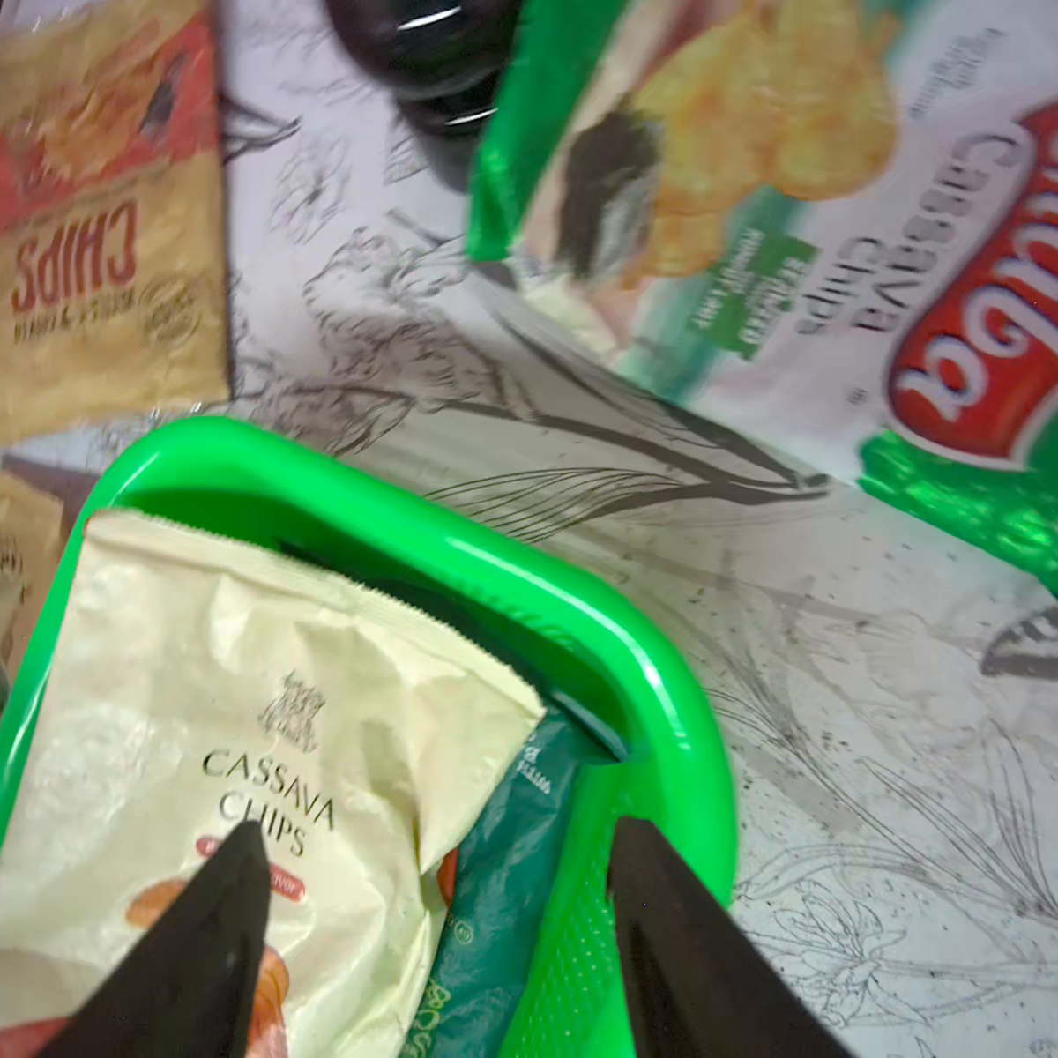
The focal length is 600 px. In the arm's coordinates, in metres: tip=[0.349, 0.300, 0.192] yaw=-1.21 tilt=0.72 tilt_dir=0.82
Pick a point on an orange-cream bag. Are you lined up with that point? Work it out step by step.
Orange-cream bag: at (261, 692)
Going straight down, the gripper lands at: (587, 722)
Error right in the image ~ -0.131 m
Error up in the image ~ 0.008 m
Image right, in the arm's axes = (cos(yaw), sin(yaw)) = (cos(-1.21), sin(-1.21)) = (0.353, -0.936)
Image up, in the arm's axes = (-sin(yaw), cos(yaw)) = (0.936, 0.353)
Move = error right * image right + error up * image up = -0.131 * (0.353, -0.936) + 0.008 * (0.936, 0.353) = (-0.039, 0.125) m
Goal = tip + move = (0.349, 0.300) + (-0.039, 0.125) = (0.310, 0.425) m
Distance to move = sqrt((-0.039)**2 + 0.125**2) = 0.131 m
Lined up (within 0.02 m)? 0.131 >= 0.02, so no
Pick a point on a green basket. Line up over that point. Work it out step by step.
Green basket: at (214, 475)
Going straight down, the gripper lands at: (587, 722)
Error right in the image ~ -0.142 m
Error up in the image ~ 0.091 m
Image right, in the arm's axes = (cos(yaw), sin(yaw)) = (cos(-1.21), sin(-1.21)) = (0.353, -0.936)
Image up, in the arm's axes = (-sin(yaw), cos(yaw)) = (0.936, 0.353)
Move = error right * image right + error up * image up = -0.142 * (0.353, -0.936) + 0.091 * (0.936, 0.353) = (0.035, 0.165) m
Goal = tip + move = (0.349, 0.300) + (0.035, 0.165) = (0.384, 0.465) m
Distance to move = sqrt(0.035**2 + 0.165**2) = 0.169 m
Lined up before the move (within 0.02 m)? 0.169 >= 0.02, so no
